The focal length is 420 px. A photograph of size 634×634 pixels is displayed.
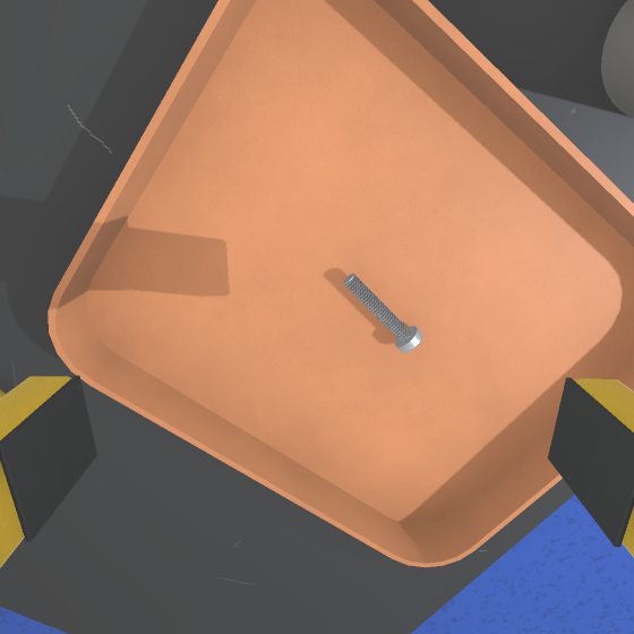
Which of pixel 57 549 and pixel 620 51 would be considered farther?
pixel 57 549

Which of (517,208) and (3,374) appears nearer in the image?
(517,208)

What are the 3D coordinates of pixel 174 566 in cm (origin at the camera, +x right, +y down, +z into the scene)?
(-7.7, 13.6, 23.0)

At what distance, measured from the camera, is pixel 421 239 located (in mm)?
164

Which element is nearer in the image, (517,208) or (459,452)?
(517,208)

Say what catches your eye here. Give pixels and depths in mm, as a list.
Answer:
- tray (384, 197): 158 mm
- bolt (380, 310): 166 mm

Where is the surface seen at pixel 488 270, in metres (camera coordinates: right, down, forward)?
(0.068, -0.019, 0.168)

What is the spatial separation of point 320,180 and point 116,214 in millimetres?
73

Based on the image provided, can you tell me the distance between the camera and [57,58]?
0.471 ft

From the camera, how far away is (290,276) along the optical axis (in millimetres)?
169

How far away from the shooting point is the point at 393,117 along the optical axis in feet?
0.485

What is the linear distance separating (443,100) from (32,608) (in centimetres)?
33.1

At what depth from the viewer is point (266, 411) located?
7.53 inches

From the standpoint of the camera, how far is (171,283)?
0.169 metres

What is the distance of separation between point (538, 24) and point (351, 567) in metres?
0.257

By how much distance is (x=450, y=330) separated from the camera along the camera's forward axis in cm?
17.7

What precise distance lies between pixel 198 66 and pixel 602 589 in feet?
1.061

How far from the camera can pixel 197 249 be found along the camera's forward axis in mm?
164
